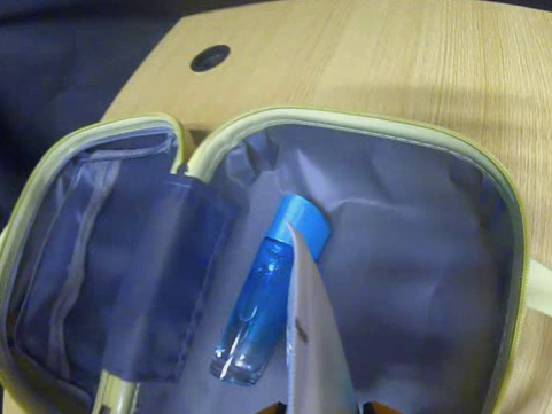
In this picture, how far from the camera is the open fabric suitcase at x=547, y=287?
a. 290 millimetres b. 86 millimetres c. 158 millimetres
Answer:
c
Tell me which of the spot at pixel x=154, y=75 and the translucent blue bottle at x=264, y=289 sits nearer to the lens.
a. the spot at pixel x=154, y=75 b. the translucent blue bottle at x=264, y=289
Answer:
b
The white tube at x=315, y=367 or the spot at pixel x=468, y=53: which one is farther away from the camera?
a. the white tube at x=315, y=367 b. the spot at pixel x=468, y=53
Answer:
b
